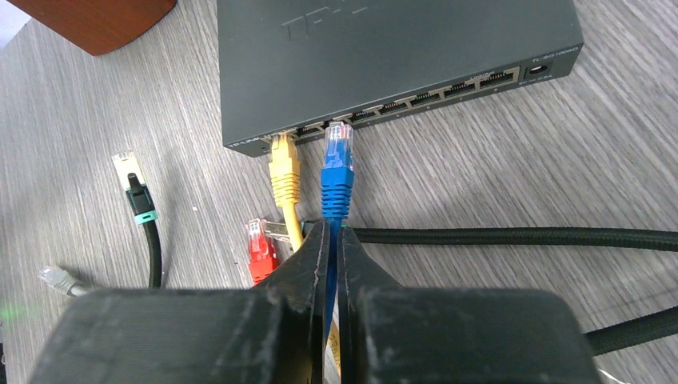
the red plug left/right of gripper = left
